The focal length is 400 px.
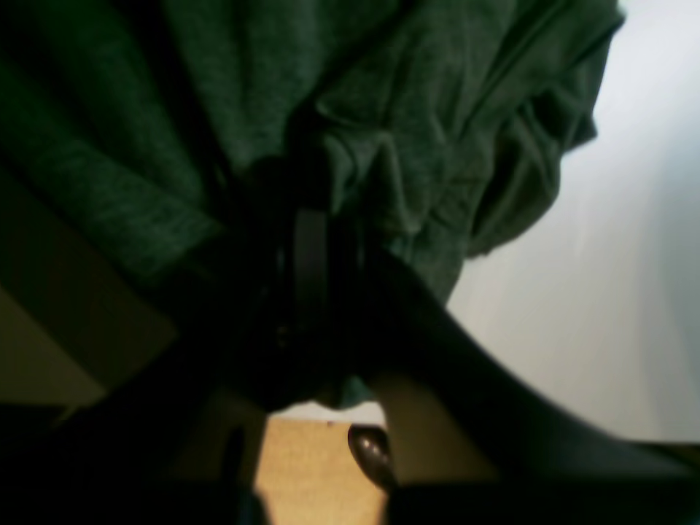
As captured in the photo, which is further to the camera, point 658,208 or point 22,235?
point 658,208

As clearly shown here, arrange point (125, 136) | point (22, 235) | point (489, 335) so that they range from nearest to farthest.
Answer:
point (125, 136) → point (22, 235) → point (489, 335)

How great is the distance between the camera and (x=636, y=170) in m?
0.237

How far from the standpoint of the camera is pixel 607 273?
0.779 ft

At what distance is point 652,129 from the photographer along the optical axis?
0.236 metres

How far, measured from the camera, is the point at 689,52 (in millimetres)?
237

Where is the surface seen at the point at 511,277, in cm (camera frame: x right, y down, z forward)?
(8.4, 0.8, 21.5)

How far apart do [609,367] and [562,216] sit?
0.096 m

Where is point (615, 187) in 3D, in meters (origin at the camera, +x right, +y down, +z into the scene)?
(0.149, -0.043, 0.234)

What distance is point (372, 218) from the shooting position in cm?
12.2

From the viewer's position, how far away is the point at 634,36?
0.738 feet

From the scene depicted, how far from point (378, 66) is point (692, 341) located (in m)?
0.269

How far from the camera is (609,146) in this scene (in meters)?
0.229

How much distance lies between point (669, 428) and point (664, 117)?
0.620 ft

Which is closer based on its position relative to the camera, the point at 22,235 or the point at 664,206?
the point at 22,235

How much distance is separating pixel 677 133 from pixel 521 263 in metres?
0.128

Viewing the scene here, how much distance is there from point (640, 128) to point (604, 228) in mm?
60

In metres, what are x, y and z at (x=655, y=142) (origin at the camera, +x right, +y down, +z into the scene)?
(0.175, -0.069, 0.238)

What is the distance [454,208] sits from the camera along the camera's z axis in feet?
0.472

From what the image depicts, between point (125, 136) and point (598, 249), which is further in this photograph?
point (598, 249)

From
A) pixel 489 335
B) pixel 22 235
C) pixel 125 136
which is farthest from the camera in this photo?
pixel 489 335

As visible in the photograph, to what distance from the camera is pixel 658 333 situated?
251mm

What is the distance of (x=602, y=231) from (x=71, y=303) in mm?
272
